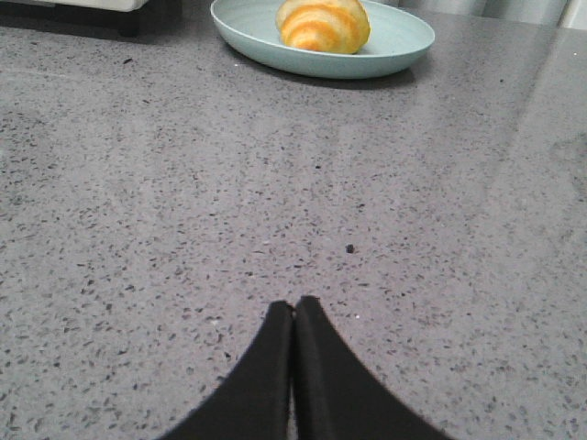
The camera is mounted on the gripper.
Guess how far point (x=321, y=250) is from the lens. Answer in a sentence.
From the lens, point (x=321, y=250) is about 20.2 centimetres away.
Estimate the real-world distance between point (x=355, y=177) and point (x=255, y=400). Answer in a sentence.
The 3D distance between point (x=355, y=177) and point (x=255, y=400) comes to 19.3 centimetres.
Quick one: point (x=248, y=196) or point (x=21, y=276), which is farther out from the camera? Answer in a sentence.
Seen from the camera, of point (x=21, y=276) and point (x=248, y=196) the further one is point (x=248, y=196).
What is the depth value of point (x=292, y=164)? Answer in a sentence.
The distance from the camera to point (x=292, y=164) is 25.6 centimetres.
